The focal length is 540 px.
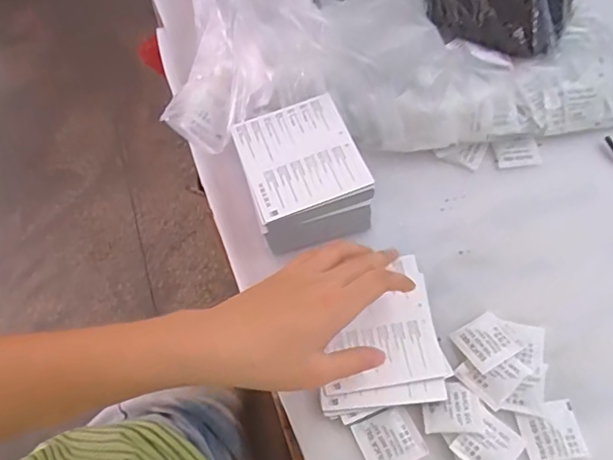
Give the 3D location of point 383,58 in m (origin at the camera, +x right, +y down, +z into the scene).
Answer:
(0.063, -0.141, 0.447)

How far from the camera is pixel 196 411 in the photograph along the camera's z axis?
454mm

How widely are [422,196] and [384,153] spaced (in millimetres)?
56

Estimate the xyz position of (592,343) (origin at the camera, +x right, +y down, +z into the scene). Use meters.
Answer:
(0.220, 0.087, 0.413)

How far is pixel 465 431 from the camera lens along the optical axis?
1.227 feet

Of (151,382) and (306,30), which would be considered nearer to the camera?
(151,382)

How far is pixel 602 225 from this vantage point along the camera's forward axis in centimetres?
45.4

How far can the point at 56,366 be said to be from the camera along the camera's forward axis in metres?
0.319

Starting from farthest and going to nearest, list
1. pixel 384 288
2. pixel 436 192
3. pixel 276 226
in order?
pixel 436 192 → pixel 276 226 → pixel 384 288

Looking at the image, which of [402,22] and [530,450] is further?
[402,22]

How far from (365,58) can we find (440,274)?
188mm

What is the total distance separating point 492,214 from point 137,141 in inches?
53.76

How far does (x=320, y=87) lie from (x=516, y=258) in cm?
22.0

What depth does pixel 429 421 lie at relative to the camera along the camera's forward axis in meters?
0.380

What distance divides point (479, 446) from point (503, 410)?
0.033 m

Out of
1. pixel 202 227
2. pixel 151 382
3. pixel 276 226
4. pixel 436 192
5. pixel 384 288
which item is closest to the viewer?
pixel 151 382

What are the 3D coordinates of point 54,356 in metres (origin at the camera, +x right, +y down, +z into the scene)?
(-0.150, 0.076, 0.320)

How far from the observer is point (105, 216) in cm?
139.5

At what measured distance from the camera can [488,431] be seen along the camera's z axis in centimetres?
37.5

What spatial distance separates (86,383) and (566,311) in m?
0.355

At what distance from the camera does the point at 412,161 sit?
0.491 meters

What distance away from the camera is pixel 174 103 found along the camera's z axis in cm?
48.2

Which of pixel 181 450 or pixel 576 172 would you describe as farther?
pixel 576 172
